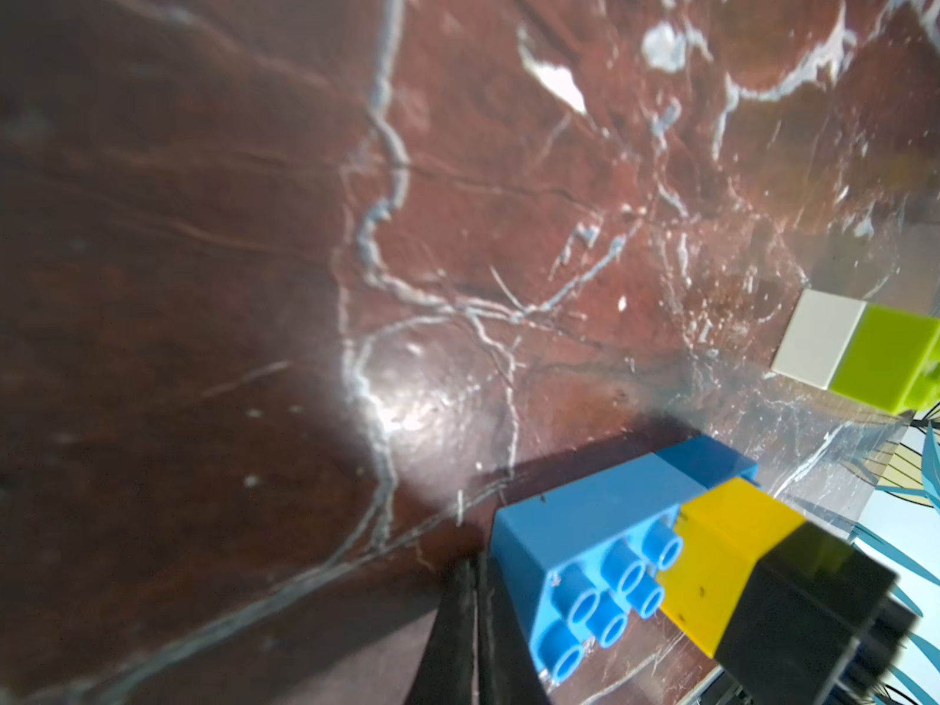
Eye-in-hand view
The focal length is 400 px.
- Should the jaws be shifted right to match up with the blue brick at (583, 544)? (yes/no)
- Yes
